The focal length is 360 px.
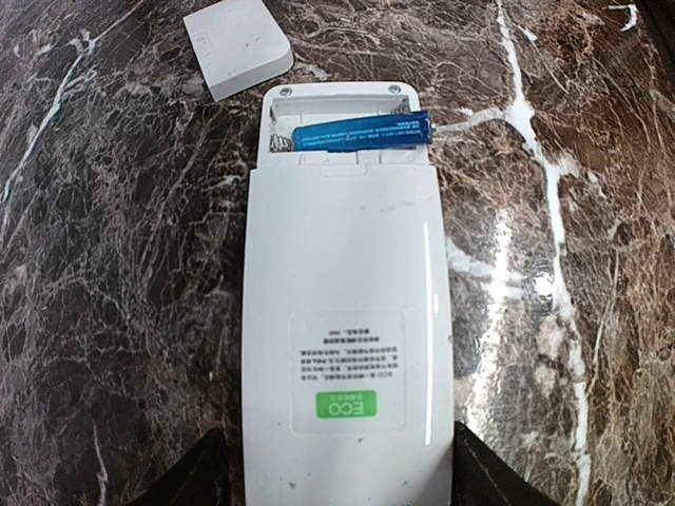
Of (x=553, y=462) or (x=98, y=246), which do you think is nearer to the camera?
(x=553, y=462)

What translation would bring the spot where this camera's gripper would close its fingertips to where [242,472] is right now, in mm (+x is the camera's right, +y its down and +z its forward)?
(-29, 13, 3)

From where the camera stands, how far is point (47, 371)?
0.104 metres

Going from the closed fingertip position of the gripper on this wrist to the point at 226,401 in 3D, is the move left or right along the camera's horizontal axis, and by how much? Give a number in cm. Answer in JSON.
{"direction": "left", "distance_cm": 3.4}

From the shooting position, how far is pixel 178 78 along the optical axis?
0.439ft

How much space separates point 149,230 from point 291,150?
0.057 m

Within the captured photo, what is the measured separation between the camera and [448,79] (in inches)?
5.01

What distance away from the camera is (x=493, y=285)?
0.350 ft

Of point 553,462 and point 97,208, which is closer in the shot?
point 553,462

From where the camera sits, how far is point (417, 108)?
109 millimetres

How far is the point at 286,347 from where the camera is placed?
0.288ft

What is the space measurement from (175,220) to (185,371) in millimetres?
51

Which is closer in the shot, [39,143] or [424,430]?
[424,430]

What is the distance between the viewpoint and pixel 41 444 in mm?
97

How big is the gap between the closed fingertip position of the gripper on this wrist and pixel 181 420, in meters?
0.049

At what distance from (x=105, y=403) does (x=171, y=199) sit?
76 mm

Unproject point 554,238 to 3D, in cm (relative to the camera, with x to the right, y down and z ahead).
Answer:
(7.9, -0.5, 10.9)

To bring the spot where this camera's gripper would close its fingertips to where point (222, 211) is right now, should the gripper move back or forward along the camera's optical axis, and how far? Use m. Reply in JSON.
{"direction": "forward", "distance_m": 0.024}

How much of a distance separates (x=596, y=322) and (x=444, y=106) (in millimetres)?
96

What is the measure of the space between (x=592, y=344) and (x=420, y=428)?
7.2 cm

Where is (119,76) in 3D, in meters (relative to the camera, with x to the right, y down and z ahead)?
(-0.099, -0.084, 0.138)

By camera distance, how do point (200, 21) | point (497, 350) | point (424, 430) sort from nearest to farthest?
point (424, 430) → point (497, 350) → point (200, 21)

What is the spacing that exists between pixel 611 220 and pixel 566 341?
0.171 feet

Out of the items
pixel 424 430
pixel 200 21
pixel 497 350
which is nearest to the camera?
pixel 424 430

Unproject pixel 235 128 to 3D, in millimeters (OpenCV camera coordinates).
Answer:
(-34, -46, 125)

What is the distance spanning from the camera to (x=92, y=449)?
3.82 inches

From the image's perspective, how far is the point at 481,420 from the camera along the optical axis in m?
0.096
